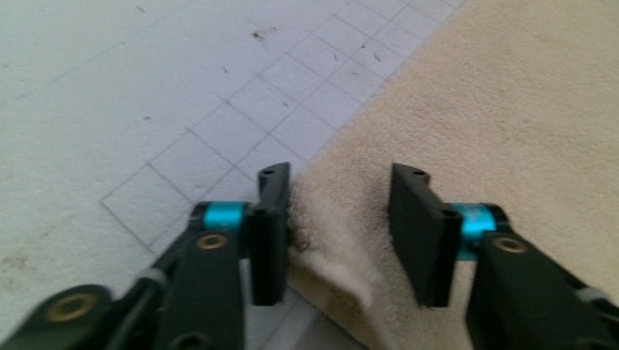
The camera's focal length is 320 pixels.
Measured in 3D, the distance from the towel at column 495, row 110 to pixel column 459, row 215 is 89 mm.
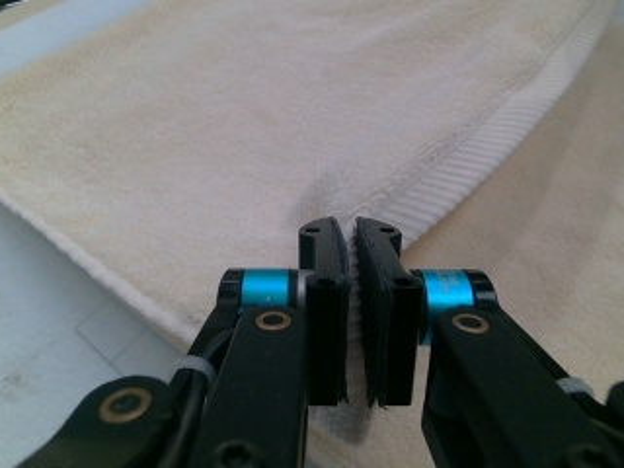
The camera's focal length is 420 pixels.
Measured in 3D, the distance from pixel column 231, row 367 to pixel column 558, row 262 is 176 mm.
